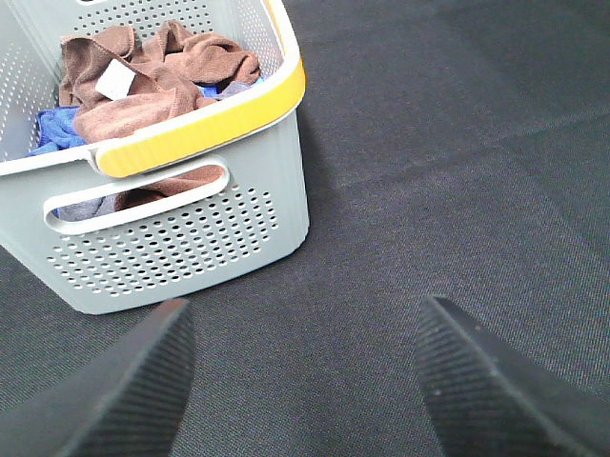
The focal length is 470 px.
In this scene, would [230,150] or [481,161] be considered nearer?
[230,150]

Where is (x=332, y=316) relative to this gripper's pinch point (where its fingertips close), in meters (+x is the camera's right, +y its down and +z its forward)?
(0.024, 0.060, 0.275)

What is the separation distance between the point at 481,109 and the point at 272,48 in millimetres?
263

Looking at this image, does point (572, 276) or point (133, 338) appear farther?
point (572, 276)

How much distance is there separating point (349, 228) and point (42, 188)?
0.26 m

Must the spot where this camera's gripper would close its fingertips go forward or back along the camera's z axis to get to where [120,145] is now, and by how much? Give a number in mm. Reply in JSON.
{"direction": "forward", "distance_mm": 154}

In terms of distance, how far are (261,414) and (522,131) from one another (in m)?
0.39

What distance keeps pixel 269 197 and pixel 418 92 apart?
0.30 m

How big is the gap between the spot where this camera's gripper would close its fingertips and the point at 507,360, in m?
0.05

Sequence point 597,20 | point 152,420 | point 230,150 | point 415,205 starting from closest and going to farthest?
point 152,420 → point 230,150 → point 415,205 → point 597,20

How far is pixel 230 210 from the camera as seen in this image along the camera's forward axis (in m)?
0.36

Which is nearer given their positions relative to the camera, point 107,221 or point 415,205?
point 107,221

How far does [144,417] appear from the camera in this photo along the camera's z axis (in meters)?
0.09

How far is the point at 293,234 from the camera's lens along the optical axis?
1.365 feet

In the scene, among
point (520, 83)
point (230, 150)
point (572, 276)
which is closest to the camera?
point (230, 150)

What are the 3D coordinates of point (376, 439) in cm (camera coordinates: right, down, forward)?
(5.1, 16.3, 33.2)

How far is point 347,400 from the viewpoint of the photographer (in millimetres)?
351

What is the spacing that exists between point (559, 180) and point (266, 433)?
0.35m

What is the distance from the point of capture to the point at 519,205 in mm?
448

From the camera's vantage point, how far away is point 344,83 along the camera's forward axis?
23.83 inches

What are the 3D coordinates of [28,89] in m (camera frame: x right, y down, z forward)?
(-0.289, -0.124, 0.500)

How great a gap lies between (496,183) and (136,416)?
44.8cm

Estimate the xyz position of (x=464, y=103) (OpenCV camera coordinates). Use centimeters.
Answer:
(18.8, -12.2, 55.1)

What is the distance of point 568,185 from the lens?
456 mm

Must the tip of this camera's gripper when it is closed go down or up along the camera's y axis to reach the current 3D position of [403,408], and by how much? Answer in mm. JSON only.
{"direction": "down", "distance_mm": 114}

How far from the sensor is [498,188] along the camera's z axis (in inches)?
18.22

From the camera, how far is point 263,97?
0.951ft
